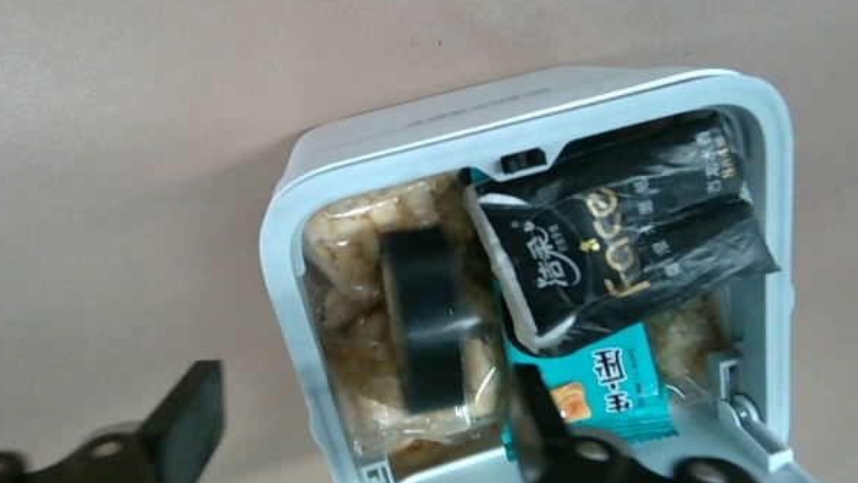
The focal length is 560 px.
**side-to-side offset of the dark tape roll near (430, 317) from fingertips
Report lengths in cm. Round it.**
2 to the right

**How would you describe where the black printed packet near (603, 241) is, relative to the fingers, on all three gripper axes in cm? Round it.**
7 to the right, 5 up, 0 back

